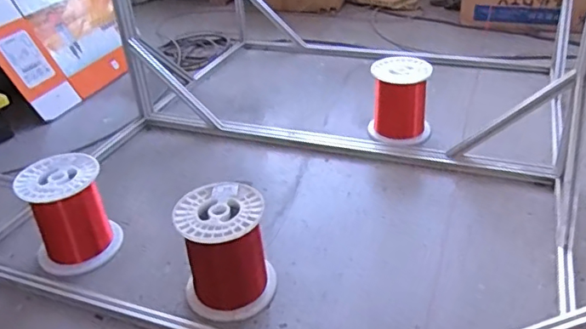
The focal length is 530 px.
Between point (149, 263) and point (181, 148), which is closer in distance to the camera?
point (149, 263)

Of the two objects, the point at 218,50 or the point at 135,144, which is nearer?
the point at 135,144

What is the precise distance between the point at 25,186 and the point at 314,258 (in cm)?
71.9

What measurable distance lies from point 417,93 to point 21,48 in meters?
1.468

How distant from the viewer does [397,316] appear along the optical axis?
118.7 cm

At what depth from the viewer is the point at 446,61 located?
219.5 cm

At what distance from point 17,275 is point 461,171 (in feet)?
4.062

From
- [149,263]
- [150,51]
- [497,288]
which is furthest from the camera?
[150,51]

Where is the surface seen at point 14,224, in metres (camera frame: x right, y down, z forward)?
(-0.772, 0.163, 1.494)

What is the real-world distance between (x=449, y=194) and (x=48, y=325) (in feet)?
3.517

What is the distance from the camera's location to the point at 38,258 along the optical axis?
137.8 cm

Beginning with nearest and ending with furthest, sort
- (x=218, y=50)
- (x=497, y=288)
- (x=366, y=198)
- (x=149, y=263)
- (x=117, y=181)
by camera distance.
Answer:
(x=497, y=288), (x=149, y=263), (x=366, y=198), (x=117, y=181), (x=218, y=50)

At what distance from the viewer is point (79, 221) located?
1301 millimetres

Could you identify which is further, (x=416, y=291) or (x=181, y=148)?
(x=181, y=148)

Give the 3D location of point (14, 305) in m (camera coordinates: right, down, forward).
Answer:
(-0.648, 0.327, 1.262)

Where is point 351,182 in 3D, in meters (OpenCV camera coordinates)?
(0.174, 0.052, 1.582)

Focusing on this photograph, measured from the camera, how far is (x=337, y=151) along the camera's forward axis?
1.729 m

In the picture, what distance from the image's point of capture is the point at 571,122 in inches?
52.59

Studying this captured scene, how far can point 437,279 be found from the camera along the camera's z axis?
1261 millimetres

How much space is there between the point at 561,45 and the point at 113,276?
1.729 metres

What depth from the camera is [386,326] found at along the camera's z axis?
3.840 feet

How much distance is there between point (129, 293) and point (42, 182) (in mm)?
341

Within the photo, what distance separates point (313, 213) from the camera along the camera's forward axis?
149.6 cm
